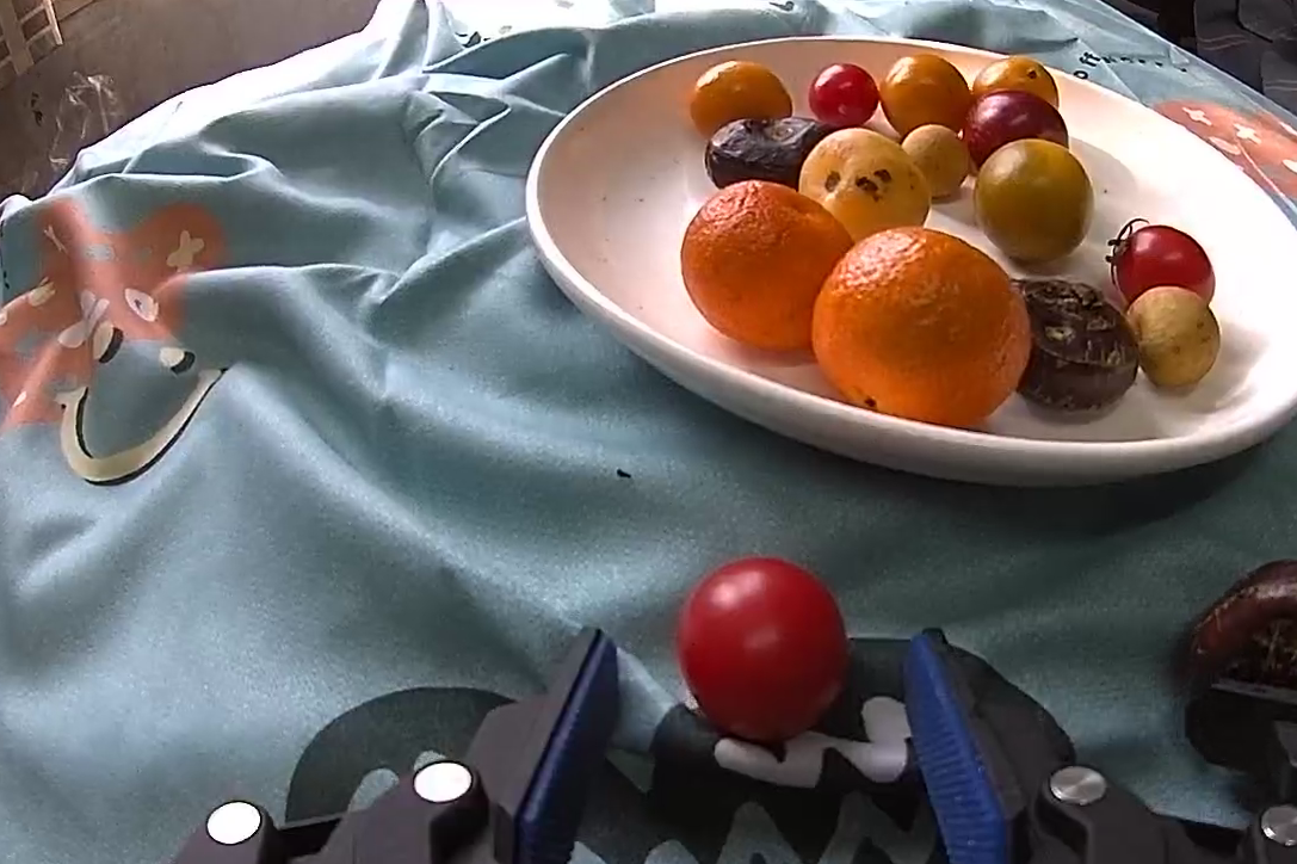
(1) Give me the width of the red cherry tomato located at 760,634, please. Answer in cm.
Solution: 2.8 centimetres
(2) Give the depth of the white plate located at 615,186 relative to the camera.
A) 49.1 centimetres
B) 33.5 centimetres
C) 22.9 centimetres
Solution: C
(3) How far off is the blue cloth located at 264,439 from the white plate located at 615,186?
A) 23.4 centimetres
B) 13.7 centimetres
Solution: B
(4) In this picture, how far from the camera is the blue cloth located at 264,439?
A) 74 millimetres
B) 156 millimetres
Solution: B
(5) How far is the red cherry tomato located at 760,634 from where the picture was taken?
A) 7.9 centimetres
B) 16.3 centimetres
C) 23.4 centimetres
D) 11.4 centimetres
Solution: D
